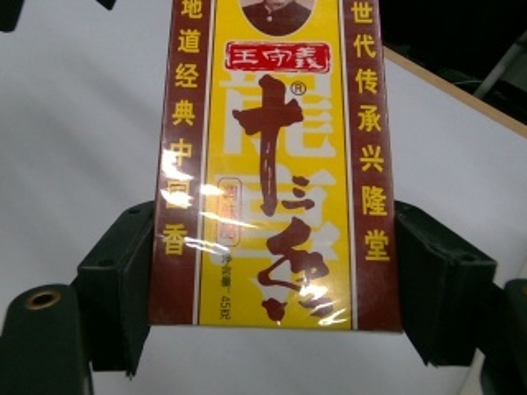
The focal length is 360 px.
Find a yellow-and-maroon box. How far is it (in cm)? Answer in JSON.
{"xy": [275, 250], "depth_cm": 7.7}
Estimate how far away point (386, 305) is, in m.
0.074
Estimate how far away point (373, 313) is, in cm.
7.4
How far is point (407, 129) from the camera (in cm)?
35.0
